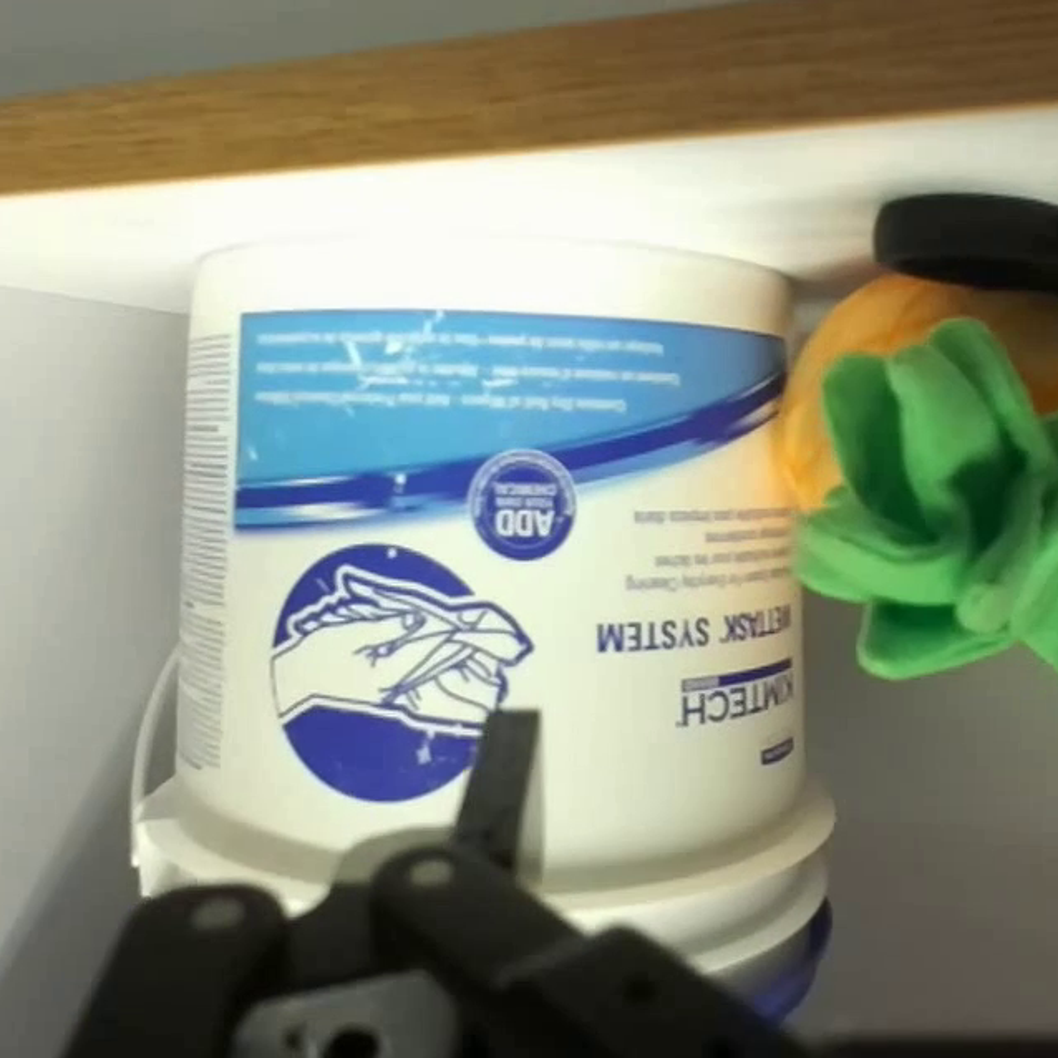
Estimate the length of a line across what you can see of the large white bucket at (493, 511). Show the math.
Actual size: about 14.9 cm
Edge pixels: (185, 557), (798, 622)
Apparent size = sqrt((798 - 185)^2 + (622 - 557)^2) = 616 px
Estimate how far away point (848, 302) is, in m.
0.274
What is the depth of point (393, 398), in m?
0.257
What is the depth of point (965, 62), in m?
0.159
